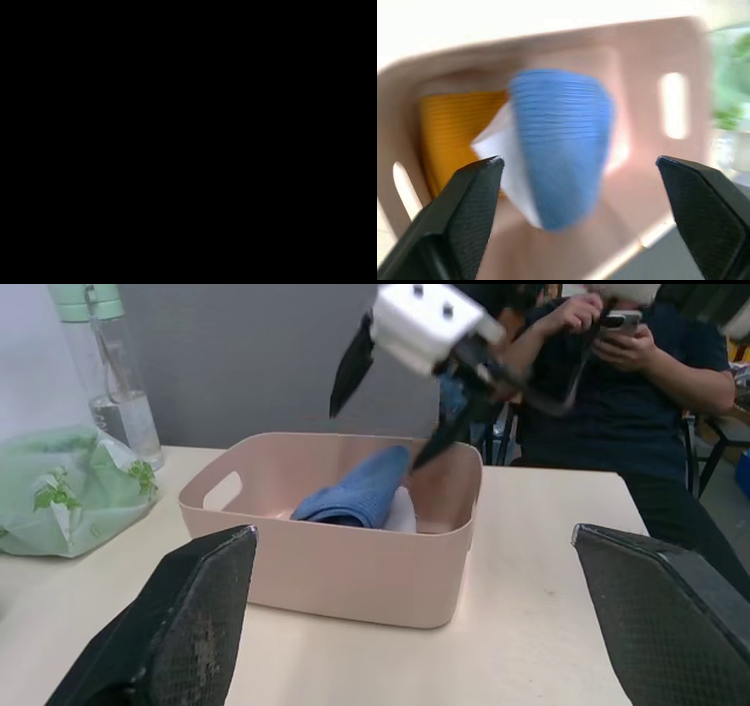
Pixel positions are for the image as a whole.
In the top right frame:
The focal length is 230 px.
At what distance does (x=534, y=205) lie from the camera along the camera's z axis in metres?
0.134

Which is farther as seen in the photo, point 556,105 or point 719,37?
point 719,37

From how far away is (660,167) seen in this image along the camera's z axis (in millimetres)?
104

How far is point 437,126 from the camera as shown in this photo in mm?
147

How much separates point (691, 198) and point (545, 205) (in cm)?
8.1

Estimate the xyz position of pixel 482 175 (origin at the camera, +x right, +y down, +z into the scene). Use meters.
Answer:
(-0.027, 0.012, 0.076)

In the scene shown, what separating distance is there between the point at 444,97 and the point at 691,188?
147 mm

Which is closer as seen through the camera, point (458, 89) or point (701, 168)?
point (701, 168)

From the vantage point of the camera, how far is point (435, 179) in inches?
6.04

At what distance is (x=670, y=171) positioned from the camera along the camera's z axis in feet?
0.305

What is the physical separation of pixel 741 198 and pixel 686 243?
0.028m

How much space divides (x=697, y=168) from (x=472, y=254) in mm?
77

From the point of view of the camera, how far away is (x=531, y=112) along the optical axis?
12.7cm

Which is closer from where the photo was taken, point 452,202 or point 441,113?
point 452,202

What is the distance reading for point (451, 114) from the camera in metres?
0.150

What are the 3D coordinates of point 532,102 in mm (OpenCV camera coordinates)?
(-16, -20, 127)

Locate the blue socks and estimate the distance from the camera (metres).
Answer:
(560, 145), 0.137 metres

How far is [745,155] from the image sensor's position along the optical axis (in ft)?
1.354
